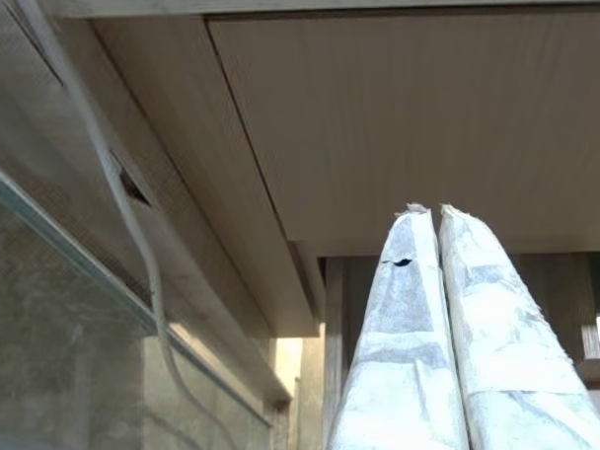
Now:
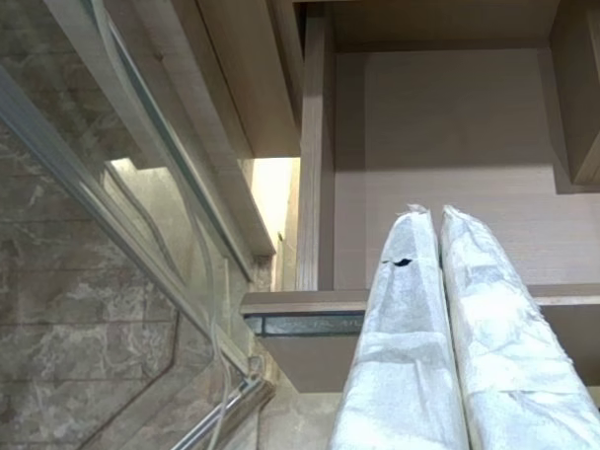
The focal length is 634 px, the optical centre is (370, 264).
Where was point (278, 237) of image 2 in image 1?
[294, 381]
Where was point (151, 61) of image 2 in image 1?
[204, 329]
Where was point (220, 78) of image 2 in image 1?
[256, 304]
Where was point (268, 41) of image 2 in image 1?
[300, 283]
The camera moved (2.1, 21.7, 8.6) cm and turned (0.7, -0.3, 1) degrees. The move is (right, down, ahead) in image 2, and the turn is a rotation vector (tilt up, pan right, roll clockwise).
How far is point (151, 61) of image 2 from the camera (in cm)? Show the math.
In image 1: (204, 329)
Lens distortion: small
Corrected for the turn = (204, 329) rotated by (-0.7, 0.3, -1) degrees = (209, 340)
Parallax in y = 340 - 61 = 279 px
Pixels from centre = 340 - 264 = 76 px
Depth = (focal length · move down - pixels from centre · move ahead) / parallax = (634 · 21.7 - 76 · 8.6) / 279 = (13757.8 - 653.6) / 279 = 13104.2 / 279 = 47.0 cm
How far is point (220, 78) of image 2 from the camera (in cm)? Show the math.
In image 1: (256, 304)
Lens distortion: small
Corrected for the turn = (256, 304) rotated by (-0.7, 0.3, -1) degrees = (260, 314)
Parallax in y = 314 - 78 = 236 px
Pixels from centre = 314 - 264 = 50 px
Depth = (focal length · move down - pixels from centre · move ahead) / parallax = (634 · 21.7 - 50 · 8.6) / 236 = (13757.8 - 430) / 236 = 13327.8 / 236 = 56.5 cm
